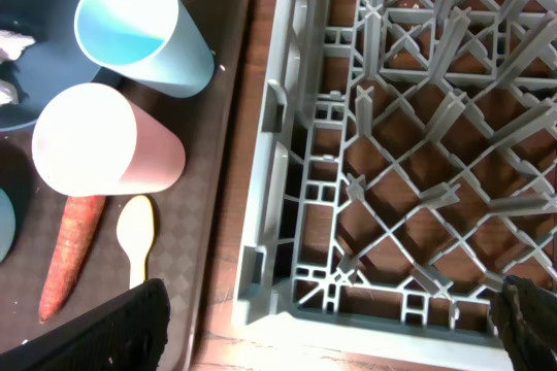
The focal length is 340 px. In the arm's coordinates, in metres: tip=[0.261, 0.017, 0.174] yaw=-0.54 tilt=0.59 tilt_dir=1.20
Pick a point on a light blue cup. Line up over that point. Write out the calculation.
Light blue cup: pixel (138, 36)
Spot straight below the gripper: (351, 262)
Gap right in the picture ≈ -0.171 m
Gap up in the picture ≈ 0.178 m
Picture right, in the arm's axes = (cos(yaw), sin(yaw)) = (cos(-0.54), sin(-0.54)) = (0.858, -0.514)
Picture up, in the arm's axes = (-sin(yaw), cos(yaw)) = (0.514, 0.858)
Move = gap right × picture right + gap up × picture up = -0.171 × (0.858, -0.514) + 0.178 × (0.514, 0.858) = (-0.055, 0.241) m
Goal = tip + move = (0.261, 0.017) + (-0.055, 0.241) = (0.206, 0.258) m
Length of the move = √((-0.055)² + 0.241²) = 0.247 m
Lined up before the move (within 0.02 m)? 0.247 ≥ 0.02, so no
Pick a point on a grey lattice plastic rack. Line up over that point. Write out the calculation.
Grey lattice plastic rack: pixel (510, 37)
Spot straight below the gripper: (351, 262)
Gap right in the picture ≈ 0.130 m
Gap up in the picture ≈ 0.183 m
Picture right, in the arm's axes = (cos(yaw), sin(yaw)) = (cos(-0.54), sin(-0.54)) = (0.858, -0.514)
Picture up, in the arm's axes = (-sin(yaw), cos(yaw)) = (0.514, 0.858)
Move = gap right × picture right + gap up × picture up = 0.130 × (0.858, -0.514) + 0.183 × (0.514, 0.858) = (0.206, 0.090) m
Goal = tip + move = (0.261, 0.017) + (0.206, 0.090) = (0.467, 0.107) m
Length of the move = √(0.206² + 0.090²) = 0.225 m
Lined up before the move (within 0.02 m)? 0.225 ≥ 0.02, so no
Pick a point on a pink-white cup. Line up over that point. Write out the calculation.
Pink-white cup: pixel (106, 153)
Spot straight below the gripper: (351, 262)
Gap right in the picture ≈ -0.159 m
Gap up in the picture ≈ 0.073 m
Picture right, in the arm's axes = (cos(yaw), sin(yaw)) = (cos(-0.54), sin(-0.54)) = (0.858, -0.514)
Picture up, in the arm's axes = (-sin(yaw), cos(yaw)) = (0.514, 0.858)
Move = gap right × picture right + gap up × picture up = -0.159 × (0.858, -0.514) + 0.073 × (0.514, 0.858) = (-0.099, 0.144) m
Goal = tip + move = (0.261, 0.017) + (-0.099, 0.144) = (0.162, 0.161) m
Length of the move = √((-0.099)² + 0.144²) = 0.175 m
Lined up before the move (within 0.02 m)? 0.175 ≥ 0.02, so no
